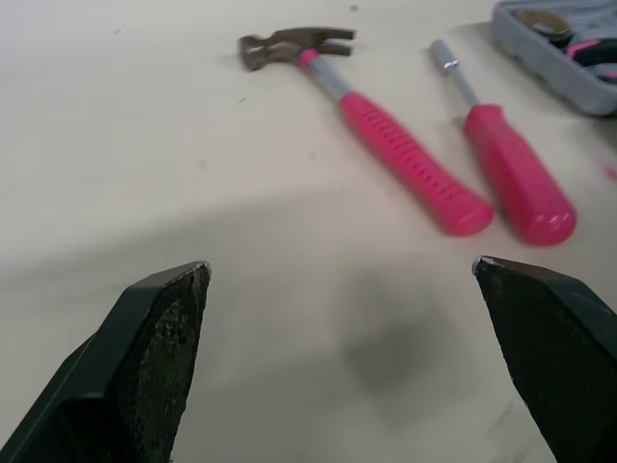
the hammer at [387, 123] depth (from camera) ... 7.4 inches
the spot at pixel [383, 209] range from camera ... 6.6 inches
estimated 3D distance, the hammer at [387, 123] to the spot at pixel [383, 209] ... 1.8 inches
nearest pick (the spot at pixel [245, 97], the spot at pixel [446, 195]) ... The spot at pixel [446, 195]
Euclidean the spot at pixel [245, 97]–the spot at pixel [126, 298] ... 6.4 inches
